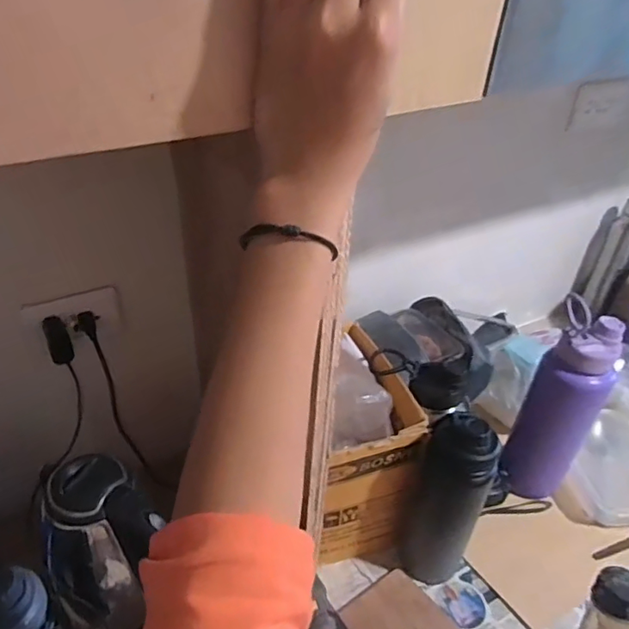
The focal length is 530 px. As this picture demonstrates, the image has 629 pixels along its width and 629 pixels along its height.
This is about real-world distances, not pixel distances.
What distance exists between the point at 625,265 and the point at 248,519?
1171 mm

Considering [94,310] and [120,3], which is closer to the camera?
[120,3]

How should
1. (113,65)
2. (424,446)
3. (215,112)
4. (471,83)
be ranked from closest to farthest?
1. (113,65)
2. (215,112)
3. (471,83)
4. (424,446)

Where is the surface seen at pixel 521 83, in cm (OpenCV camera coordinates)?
(41.1, -46.1, 116.6)

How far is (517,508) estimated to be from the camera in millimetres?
827

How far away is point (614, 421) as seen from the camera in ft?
2.986

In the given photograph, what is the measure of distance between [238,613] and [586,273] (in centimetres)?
119.6

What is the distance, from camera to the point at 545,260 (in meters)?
1.248

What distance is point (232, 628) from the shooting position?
0.693 ft

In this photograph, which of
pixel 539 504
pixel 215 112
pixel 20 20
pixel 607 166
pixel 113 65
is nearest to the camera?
pixel 20 20

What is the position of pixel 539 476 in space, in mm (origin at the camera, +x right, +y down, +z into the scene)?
(328, 241, 802)

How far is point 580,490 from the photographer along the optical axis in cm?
82.0

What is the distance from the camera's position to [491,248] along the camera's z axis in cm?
127.8

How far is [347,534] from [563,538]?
337 mm

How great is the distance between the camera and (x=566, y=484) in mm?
851

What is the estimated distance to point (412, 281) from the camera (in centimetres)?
133.0

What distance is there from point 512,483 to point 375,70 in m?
0.733

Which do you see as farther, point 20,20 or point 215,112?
point 215,112

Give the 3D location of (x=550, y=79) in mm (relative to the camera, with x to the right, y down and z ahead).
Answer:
(460, -459, 1149)

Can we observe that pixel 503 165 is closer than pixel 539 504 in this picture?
No

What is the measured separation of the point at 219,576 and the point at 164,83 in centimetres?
23.2

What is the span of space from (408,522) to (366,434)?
12.6cm

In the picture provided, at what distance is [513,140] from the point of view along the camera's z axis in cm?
119.9
